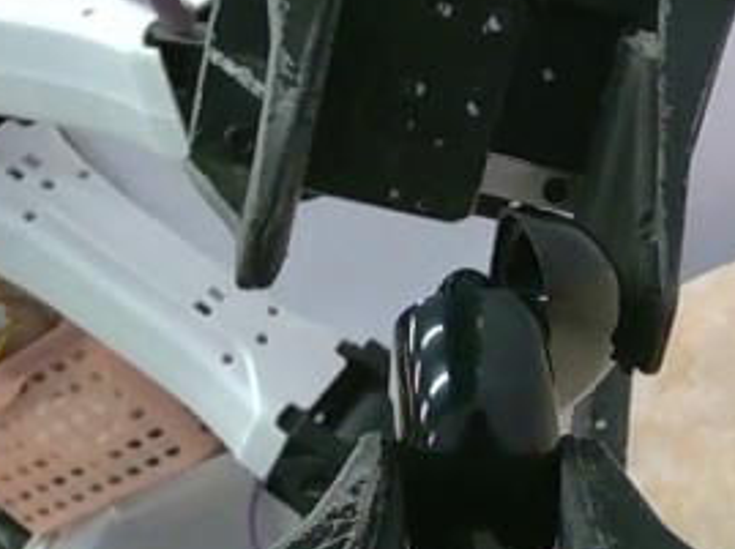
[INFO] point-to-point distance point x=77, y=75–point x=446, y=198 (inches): 8.6
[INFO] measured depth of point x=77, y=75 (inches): 15.9
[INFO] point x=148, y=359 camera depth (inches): 20.1
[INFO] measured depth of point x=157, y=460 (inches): 36.9
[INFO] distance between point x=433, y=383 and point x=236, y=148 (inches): 4.0
